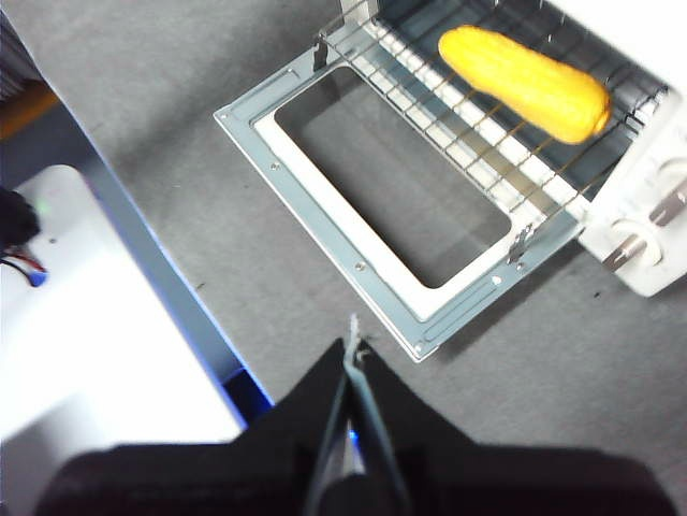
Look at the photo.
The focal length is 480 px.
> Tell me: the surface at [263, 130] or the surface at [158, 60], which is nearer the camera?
the surface at [263, 130]
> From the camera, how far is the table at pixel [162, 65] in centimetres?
52.3 centimetres
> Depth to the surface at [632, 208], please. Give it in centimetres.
29.6 centimetres
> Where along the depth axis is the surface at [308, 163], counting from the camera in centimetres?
41.5 centimetres
